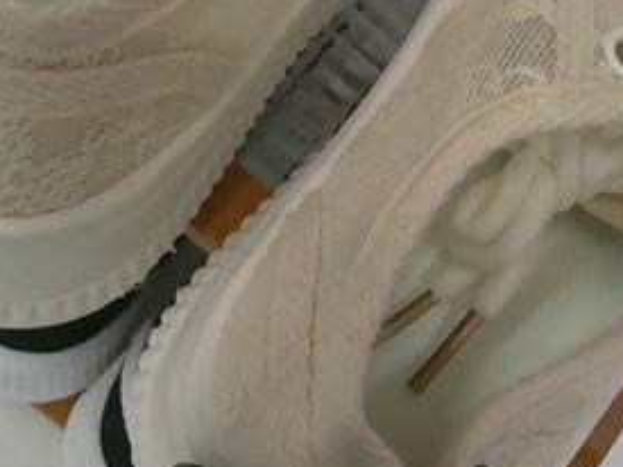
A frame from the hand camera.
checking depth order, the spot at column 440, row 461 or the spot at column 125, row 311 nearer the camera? spot at column 440, row 461
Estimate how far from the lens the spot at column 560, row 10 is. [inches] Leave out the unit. 5.9
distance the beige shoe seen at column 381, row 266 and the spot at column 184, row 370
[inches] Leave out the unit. 1.5
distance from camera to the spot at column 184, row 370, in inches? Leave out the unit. 5.8
